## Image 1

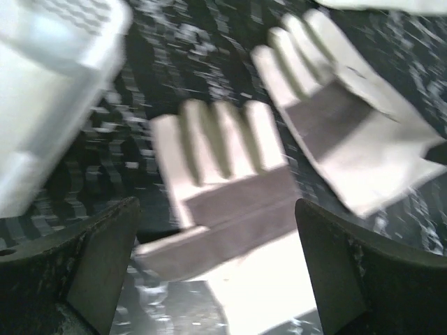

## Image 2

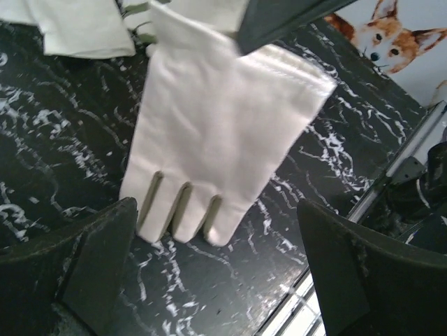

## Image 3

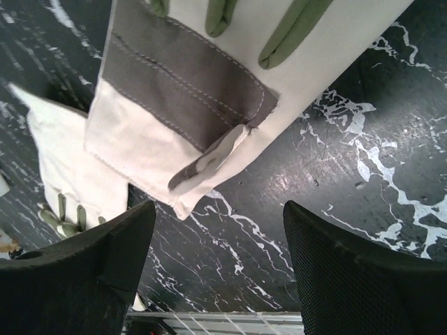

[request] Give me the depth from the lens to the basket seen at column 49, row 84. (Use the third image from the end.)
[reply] 23.3 cm
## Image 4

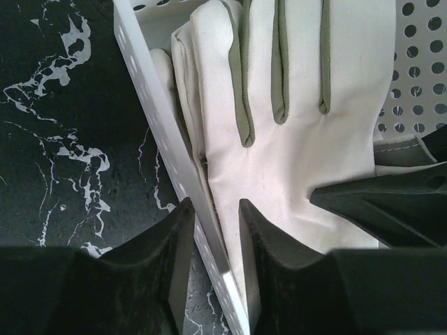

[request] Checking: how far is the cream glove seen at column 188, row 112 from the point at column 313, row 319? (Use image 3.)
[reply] 15.6 cm
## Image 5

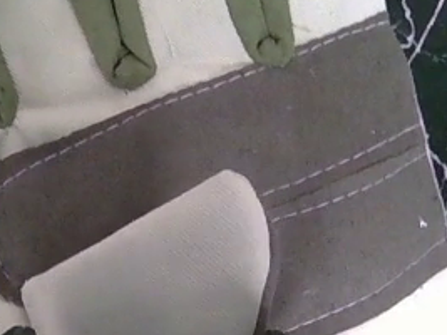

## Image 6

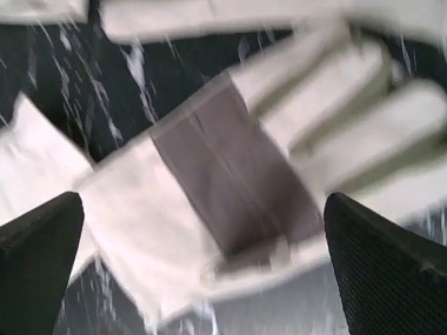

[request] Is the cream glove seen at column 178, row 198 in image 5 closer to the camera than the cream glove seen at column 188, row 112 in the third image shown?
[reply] Yes
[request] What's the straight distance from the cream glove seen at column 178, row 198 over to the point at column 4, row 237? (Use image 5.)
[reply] 4.7 cm
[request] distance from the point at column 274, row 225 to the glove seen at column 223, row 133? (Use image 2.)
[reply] 21.2 cm
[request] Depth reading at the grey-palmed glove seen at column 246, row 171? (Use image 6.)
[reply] 31.8 cm
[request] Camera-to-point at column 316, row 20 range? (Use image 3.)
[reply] 13.5 cm
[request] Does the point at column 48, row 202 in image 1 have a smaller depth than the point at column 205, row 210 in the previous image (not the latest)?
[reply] No
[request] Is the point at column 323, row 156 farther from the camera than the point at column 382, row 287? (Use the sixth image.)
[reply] Yes
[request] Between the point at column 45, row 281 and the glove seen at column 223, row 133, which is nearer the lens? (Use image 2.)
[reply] The point at column 45, row 281
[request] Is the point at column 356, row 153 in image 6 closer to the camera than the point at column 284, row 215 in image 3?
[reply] No
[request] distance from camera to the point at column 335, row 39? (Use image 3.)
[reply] 13.7 cm
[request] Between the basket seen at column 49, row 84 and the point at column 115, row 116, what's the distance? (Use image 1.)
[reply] 6.9 cm
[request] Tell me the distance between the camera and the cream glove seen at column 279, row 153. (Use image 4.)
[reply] 19.6 cm
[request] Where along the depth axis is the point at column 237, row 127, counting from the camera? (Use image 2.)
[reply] 20.2 cm
